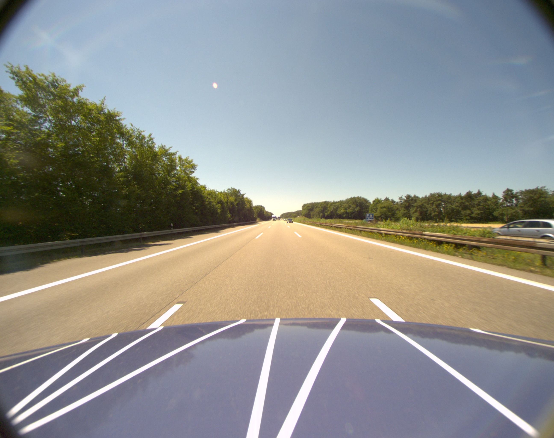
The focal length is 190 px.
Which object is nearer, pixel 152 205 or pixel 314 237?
pixel 314 237

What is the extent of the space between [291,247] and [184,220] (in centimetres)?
1580

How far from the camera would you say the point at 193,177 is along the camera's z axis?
88.6 ft

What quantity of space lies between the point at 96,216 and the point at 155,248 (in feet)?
14.9

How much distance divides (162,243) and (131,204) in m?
4.32

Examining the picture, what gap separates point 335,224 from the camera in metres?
23.9

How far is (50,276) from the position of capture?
620 cm

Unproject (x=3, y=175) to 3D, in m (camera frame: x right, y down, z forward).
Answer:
(-10.96, -1.84, 7.76)

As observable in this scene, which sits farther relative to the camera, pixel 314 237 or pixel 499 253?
pixel 314 237

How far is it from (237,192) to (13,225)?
43182 millimetres

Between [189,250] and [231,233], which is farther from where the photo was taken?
[231,233]

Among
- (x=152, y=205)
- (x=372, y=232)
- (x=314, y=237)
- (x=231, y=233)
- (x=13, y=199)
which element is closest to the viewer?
(x=13, y=199)

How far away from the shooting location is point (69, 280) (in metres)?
5.68

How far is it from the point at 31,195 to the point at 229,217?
35.3 m

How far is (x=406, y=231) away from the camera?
10.4 m

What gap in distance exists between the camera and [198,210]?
1031 inches

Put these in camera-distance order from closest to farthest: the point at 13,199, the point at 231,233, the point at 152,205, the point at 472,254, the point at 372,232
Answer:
1. the point at 472,254
2. the point at 13,199
3. the point at 372,232
4. the point at 152,205
5. the point at 231,233

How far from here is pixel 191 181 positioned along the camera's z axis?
28541mm

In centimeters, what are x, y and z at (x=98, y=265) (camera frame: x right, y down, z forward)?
(-708, 173, 765)

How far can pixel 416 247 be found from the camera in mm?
8940

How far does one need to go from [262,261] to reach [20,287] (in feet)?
21.9

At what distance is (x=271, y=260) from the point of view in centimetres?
764

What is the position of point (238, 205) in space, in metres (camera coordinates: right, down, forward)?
(-10.50, -4.18, 51.29)
